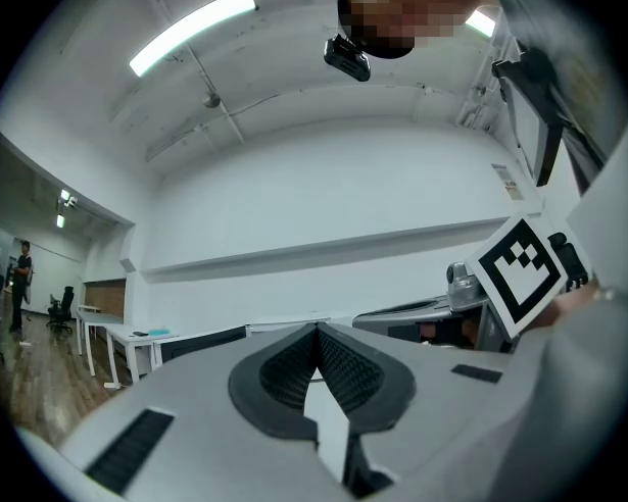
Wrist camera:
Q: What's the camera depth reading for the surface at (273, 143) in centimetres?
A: roughly 141.3 cm
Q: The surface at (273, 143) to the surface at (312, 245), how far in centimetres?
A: roughly 123.5 cm
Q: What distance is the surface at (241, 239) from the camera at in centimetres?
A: roughly 112.1 cm
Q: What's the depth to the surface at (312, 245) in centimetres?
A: roughly 107.3 cm
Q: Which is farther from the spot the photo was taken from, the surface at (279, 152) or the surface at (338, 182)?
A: the surface at (279, 152)
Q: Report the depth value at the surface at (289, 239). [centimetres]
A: roughly 106.4 cm
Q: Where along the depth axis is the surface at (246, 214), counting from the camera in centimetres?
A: roughly 118.2 cm
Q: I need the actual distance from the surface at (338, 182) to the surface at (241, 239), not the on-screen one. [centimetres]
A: roughly 88.1 cm
